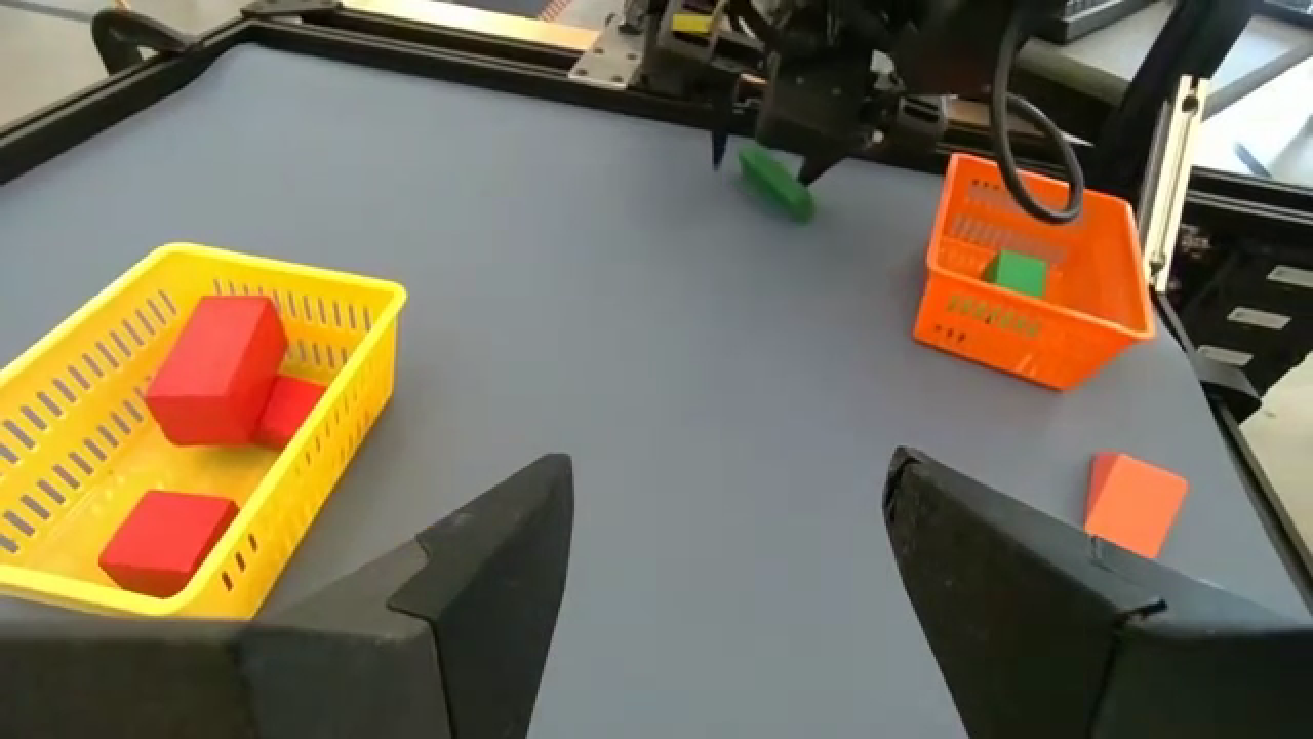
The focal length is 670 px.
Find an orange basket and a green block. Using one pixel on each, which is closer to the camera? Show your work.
Orange basket: at (1119, 308), depth ≈ 36.4 cm
Green block: at (1020, 267), depth ≈ 41.9 cm
Comparison: 36.4 < 41.9
Closer: orange basket
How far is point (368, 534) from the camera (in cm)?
27.2
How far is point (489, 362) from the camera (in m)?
0.347
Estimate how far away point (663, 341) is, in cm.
37.1
